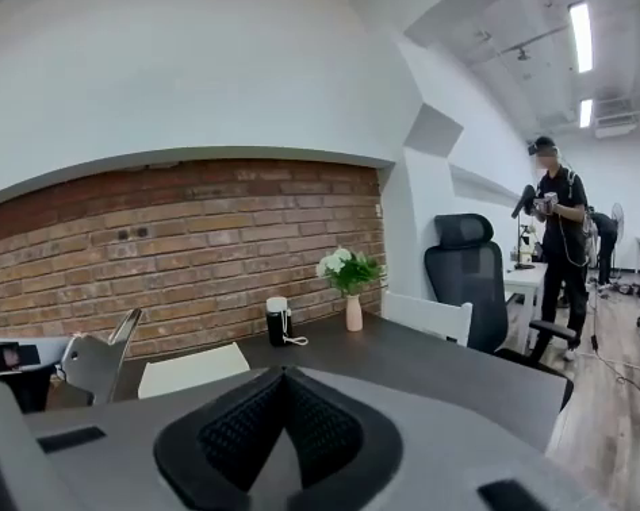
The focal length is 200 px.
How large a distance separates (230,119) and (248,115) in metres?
0.06

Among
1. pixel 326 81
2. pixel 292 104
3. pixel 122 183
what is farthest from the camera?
pixel 326 81

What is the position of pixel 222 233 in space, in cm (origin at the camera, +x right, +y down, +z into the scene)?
(-34.2, -8.3, 66.7)

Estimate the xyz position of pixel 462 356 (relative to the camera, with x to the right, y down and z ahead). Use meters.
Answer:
(0.388, 0.258, 0.470)

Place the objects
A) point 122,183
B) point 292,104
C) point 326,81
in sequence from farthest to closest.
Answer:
point 326,81, point 292,104, point 122,183

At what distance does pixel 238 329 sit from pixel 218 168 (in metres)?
0.61

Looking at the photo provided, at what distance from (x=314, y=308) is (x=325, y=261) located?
0.25 meters

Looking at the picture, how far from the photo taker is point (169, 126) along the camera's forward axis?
45.6 centimetres

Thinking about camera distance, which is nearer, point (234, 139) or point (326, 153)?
point (234, 139)

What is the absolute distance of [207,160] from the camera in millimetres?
637

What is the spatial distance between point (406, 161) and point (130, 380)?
4.319 feet

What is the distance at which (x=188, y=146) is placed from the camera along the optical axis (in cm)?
48.9

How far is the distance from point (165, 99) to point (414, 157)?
1024 mm

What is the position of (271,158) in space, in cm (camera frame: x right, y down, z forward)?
(-18.4, -38.9, 75.9)

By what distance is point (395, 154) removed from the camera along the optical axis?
2.982 feet

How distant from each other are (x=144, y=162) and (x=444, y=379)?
102.8 centimetres

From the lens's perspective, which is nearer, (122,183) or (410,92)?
(122,183)

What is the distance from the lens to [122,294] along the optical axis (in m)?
0.48

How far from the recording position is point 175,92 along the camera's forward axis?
1.489 feet

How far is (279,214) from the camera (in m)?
0.78

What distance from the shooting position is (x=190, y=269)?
0.61 meters

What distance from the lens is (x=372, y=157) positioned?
2.754 feet

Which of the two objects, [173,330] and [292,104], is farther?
[292,104]
